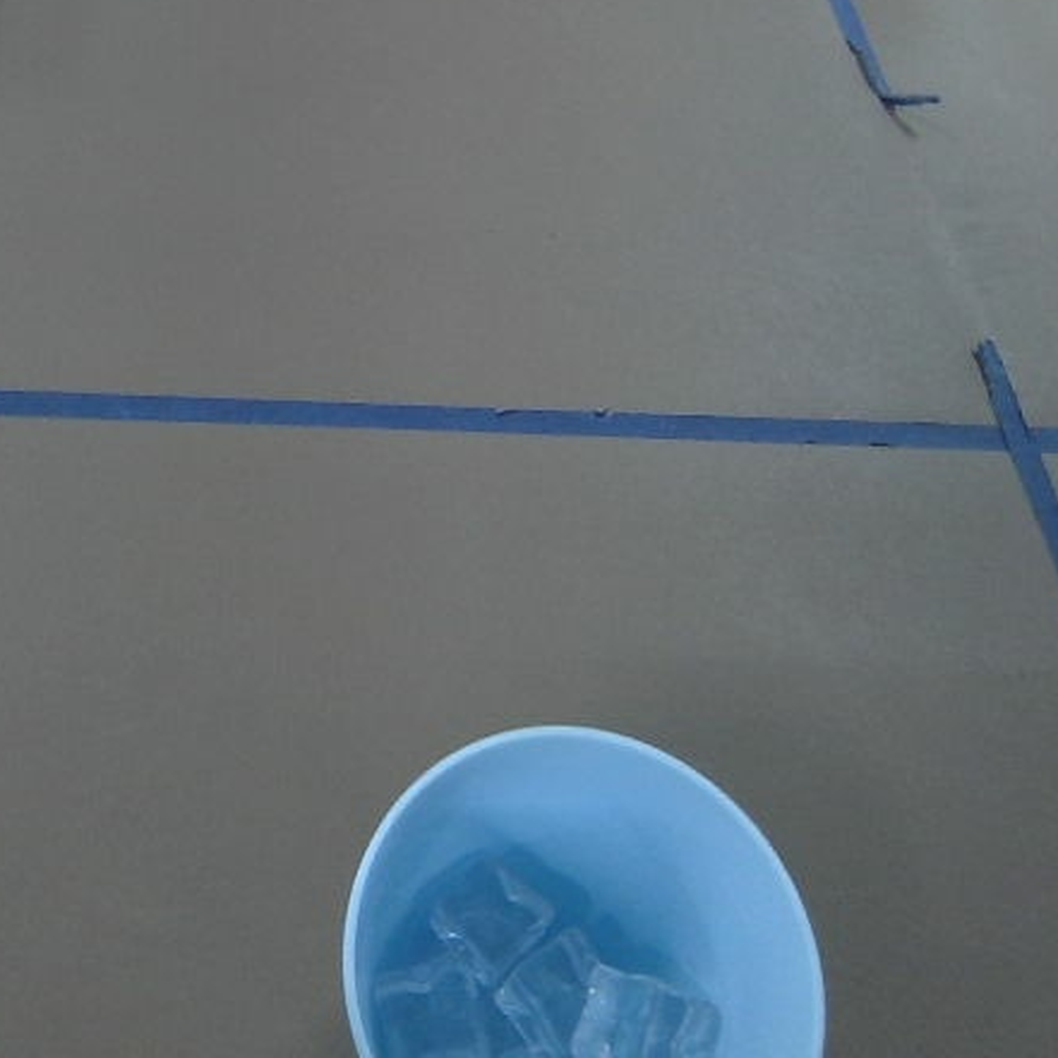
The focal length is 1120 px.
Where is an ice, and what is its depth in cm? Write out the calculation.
Position in the image: (493, 915)
Edge pixels: (452, 881), (524, 952)
Apparent size = √((524 − 452)² + (952 − 881)²) = 101 px
Actual size ≈ 2.1 cm
Distance = focal length × actual size / apparent size = 1120 × 2.1 / 101 = 23.3 cm
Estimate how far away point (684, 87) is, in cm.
44.2
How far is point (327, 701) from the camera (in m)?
0.289
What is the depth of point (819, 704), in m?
0.299
